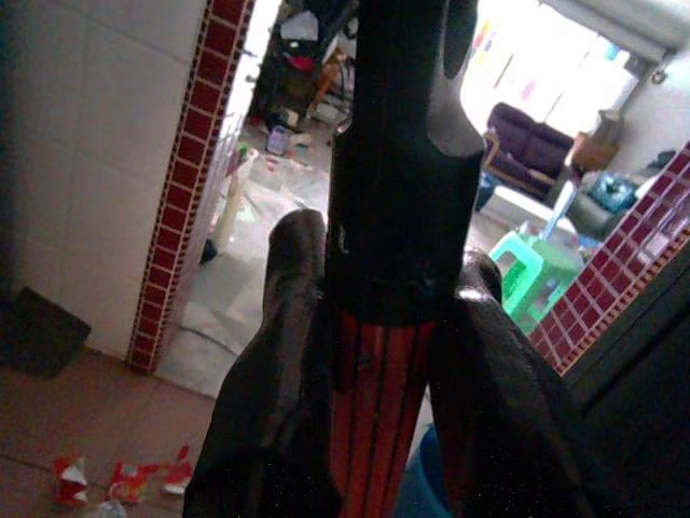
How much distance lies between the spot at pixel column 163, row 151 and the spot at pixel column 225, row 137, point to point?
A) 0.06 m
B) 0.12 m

B) 0.12 m

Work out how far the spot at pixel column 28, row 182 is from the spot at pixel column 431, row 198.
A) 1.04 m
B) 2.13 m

A) 1.04 m

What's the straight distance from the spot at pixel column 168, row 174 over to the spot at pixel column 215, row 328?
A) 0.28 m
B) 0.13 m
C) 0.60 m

C) 0.60 m

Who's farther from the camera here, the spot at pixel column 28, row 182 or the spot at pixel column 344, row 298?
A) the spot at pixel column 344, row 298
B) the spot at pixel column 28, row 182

B) the spot at pixel column 28, row 182

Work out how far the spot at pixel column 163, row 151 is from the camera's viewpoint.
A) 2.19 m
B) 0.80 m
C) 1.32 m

B) 0.80 m

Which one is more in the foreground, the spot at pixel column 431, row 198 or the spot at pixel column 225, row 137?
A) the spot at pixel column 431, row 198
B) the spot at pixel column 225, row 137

A) the spot at pixel column 431, row 198

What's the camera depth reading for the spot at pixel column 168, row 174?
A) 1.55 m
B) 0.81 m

B) 0.81 m

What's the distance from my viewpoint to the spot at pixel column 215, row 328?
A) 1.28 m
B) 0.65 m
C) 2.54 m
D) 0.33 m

A) 1.28 m

